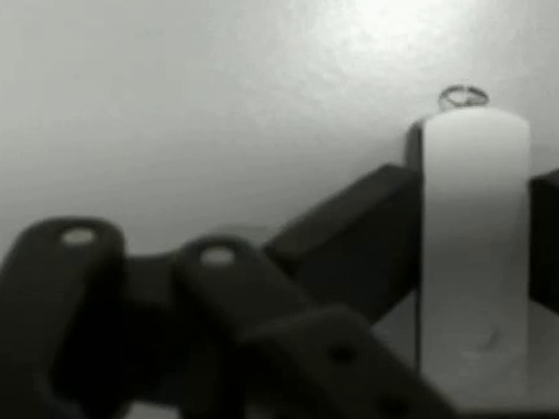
The camera's distance to the point at x=1, y=66 comes out to 18.0 centimetres.
From where the picture was taken, the usb seen at x=473, y=290 is about 16.7 centimetres away.
distance from the point at x=297, y=82 to the usb seen at x=473, y=290 is roughly 5.1 centimetres
Between the point at x=493, y=242 and the point at x=245, y=347, the one that comes first in depth is the point at x=245, y=347.
The distance between the lens and the point at x=322, y=100 is 17.8 centimetres.
